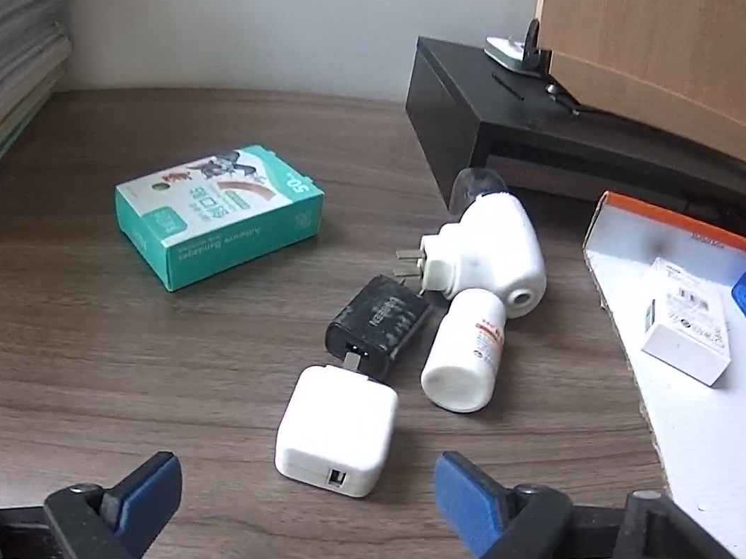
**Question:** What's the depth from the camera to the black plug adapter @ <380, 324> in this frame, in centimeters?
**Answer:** Roughly 24.1 cm.

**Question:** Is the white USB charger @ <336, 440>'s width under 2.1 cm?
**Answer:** no

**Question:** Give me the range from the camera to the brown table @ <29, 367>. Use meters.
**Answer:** The camera is 0.229 m from the brown table @ <29, 367>.

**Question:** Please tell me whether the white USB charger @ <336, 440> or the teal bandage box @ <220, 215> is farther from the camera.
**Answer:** I think the teal bandage box.

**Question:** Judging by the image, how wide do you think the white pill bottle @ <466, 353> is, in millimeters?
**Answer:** Looks like 31 mm.

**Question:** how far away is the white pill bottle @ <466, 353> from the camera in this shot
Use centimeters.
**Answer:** Its depth is about 22.0 cm.

